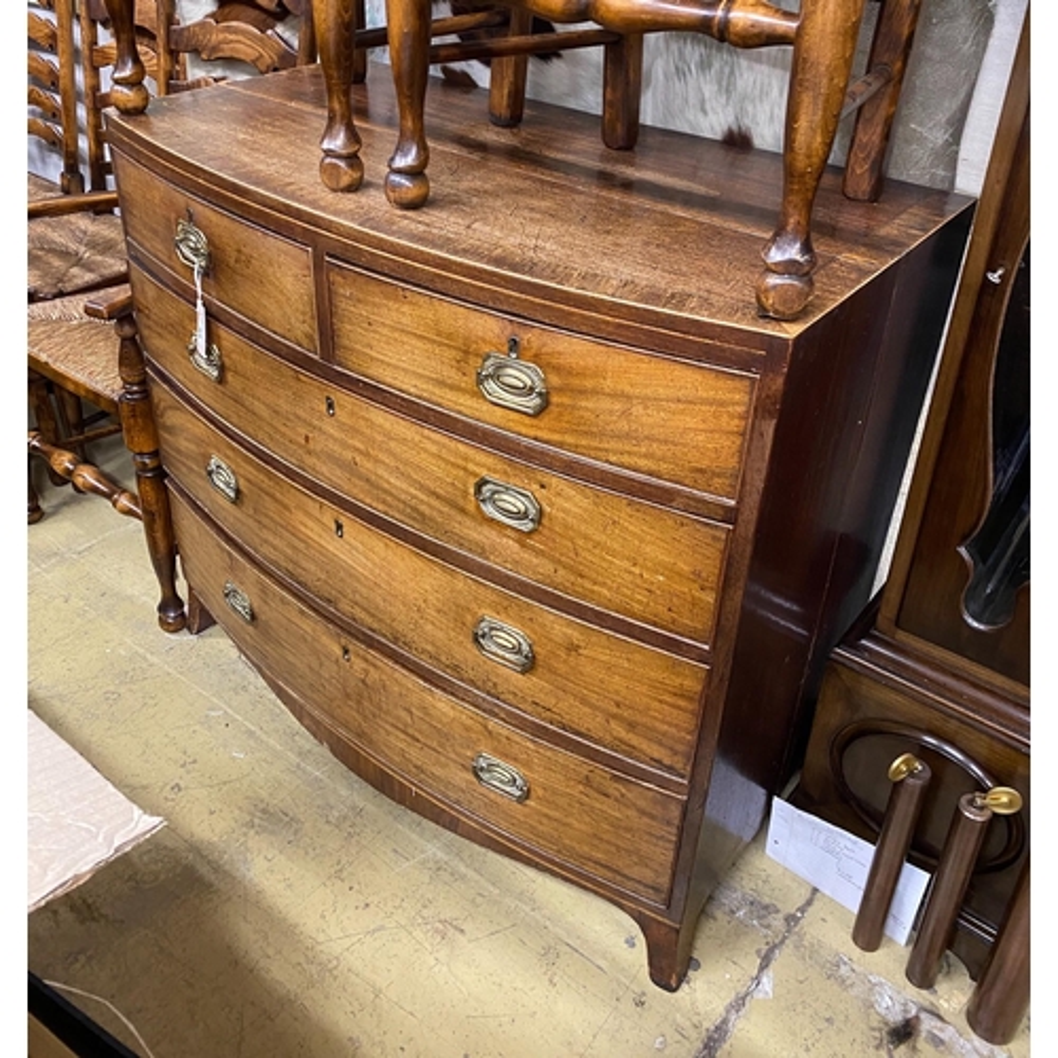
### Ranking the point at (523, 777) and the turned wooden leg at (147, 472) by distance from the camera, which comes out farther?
turned wooden leg at (147, 472)

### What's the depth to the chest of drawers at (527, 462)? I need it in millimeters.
1825

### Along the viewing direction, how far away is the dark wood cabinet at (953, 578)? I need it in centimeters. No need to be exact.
203

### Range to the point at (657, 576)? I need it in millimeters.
1804

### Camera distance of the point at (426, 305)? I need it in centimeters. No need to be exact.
182

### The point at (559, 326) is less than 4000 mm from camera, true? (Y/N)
Y.

